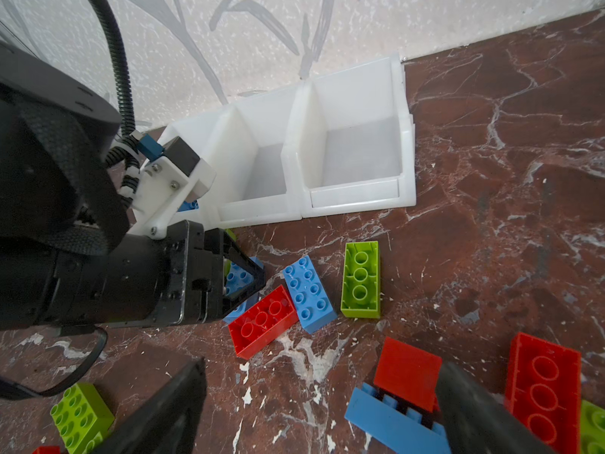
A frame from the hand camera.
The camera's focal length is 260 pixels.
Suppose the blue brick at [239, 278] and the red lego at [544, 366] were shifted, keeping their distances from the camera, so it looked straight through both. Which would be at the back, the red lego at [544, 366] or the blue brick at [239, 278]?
the blue brick

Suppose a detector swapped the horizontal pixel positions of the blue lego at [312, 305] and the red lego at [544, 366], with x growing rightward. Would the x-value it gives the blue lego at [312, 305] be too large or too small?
too large

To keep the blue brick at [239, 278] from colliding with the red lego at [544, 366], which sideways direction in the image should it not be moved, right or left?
right

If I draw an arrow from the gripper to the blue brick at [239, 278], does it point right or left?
left

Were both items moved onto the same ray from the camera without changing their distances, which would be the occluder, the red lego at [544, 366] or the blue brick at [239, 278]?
the red lego

